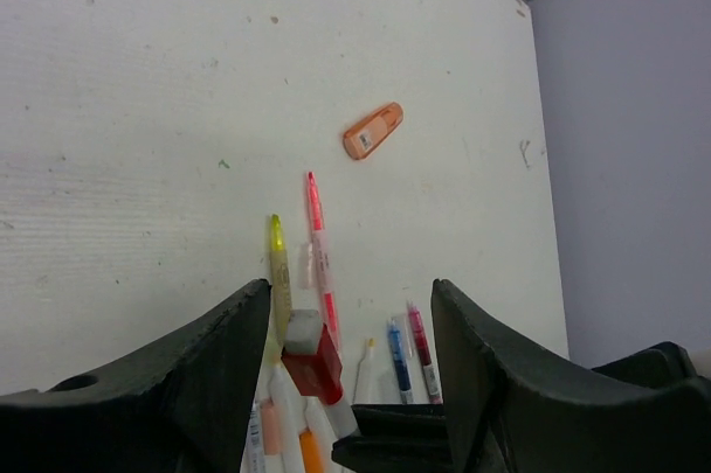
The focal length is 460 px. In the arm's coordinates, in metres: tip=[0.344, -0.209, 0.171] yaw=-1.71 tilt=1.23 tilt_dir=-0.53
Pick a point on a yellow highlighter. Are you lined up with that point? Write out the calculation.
Yellow highlighter: pixel (278, 258)
Where the gripper would land if lowered vertically: (153, 296)
Error right in the image ≈ 0.079 m
Error up in the image ≈ 0.028 m
Image right, in the arm's axes = (cos(yaw), sin(yaw)) = (cos(-1.71), sin(-1.71)) = (-0.139, -0.990)
Image up, in the arm's axes = (-sin(yaw), cos(yaw)) = (0.990, -0.139)
Move = error right · image right + error up · image up = 0.079 · (-0.139, -0.990) + 0.028 · (0.990, -0.139) = (0.017, -0.082) m
Goal = tip + move = (0.344, -0.209) + (0.017, -0.082) = (0.361, -0.291) m
Distance to move = √(0.017² + (-0.082)²) = 0.084 m
Lined up (within 0.02 m)? 0.084 ≥ 0.02, so no
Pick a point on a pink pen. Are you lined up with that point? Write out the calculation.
Pink pen: pixel (316, 208)
Where the gripper would land if lowered vertically: (153, 296)
Error right in the image ≈ 0.110 m
Error up in the image ≈ 0.069 m
Image right, in the arm's axes = (cos(yaw), sin(yaw)) = (cos(-1.71), sin(-1.71)) = (-0.139, -0.990)
Image up, in the arm's axes = (-sin(yaw), cos(yaw)) = (0.990, -0.139)
Move = error right · image right + error up · image up = 0.110 · (-0.139, -0.990) + 0.069 · (0.990, -0.139) = (0.053, -0.118) m
Goal = tip + move = (0.344, -0.209) + (0.053, -0.118) = (0.397, -0.327) m
Distance to move = √(0.053² + (-0.118)²) = 0.129 m
Lined up (within 0.02 m)? 0.129 ≥ 0.02, so no
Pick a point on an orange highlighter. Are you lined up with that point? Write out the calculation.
Orange highlighter: pixel (372, 130)
Where the gripper would land if lowered vertically: (153, 296)
Error right in the image ≈ 0.163 m
Error up in the image ≈ 0.146 m
Image right, in the arm's axes = (cos(yaw), sin(yaw)) = (cos(-1.71), sin(-1.71)) = (-0.139, -0.990)
Image up, in the arm's axes = (-sin(yaw), cos(yaw)) = (0.990, -0.139)
Move = error right · image right + error up · image up = 0.163 · (-0.139, -0.990) + 0.146 · (0.990, -0.139) = (0.122, -0.182) m
Goal = tip + move = (0.344, -0.209) + (0.122, -0.182) = (0.466, -0.391) m
Distance to move = √(0.122² + (-0.182)²) = 0.219 m
Lined up (within 0.02 m)? 0.219 ≥ 0.02, so no
